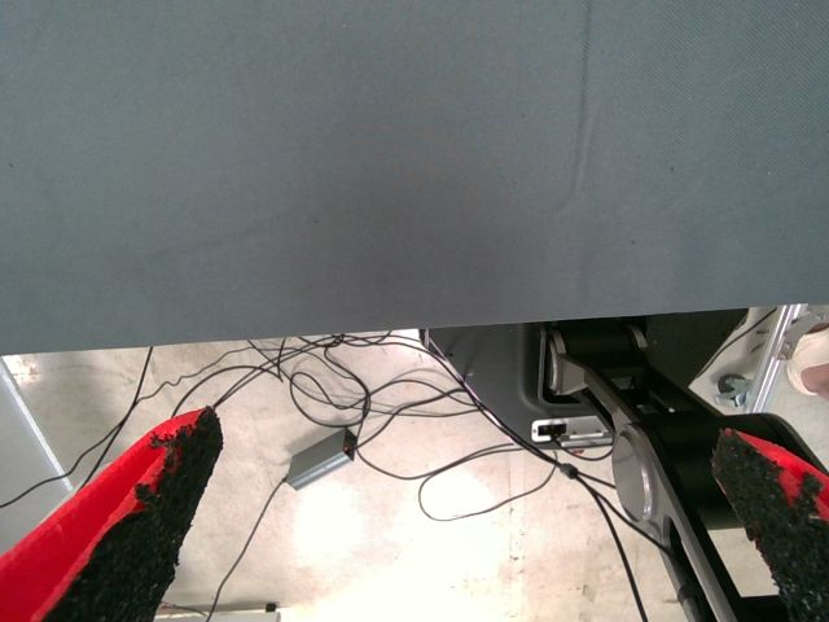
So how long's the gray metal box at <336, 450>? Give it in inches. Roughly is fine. Roughly 9 inches
